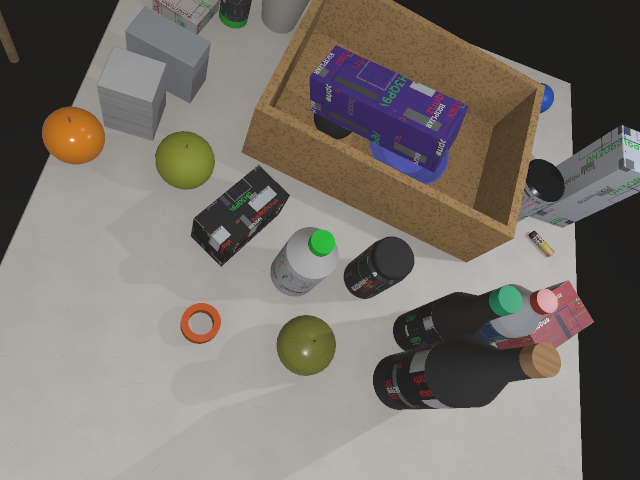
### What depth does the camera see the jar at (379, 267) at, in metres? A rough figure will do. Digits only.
0.62

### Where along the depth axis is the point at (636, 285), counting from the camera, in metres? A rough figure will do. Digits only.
1.99

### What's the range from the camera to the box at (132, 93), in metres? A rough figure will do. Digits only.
0.62

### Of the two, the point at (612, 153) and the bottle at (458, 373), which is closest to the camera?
bottle at (458, 373)

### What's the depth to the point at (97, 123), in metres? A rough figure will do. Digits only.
0.64

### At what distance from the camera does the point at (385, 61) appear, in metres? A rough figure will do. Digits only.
0.87

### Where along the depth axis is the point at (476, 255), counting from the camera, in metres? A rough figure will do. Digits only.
0.77

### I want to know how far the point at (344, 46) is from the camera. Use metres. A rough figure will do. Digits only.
0.87

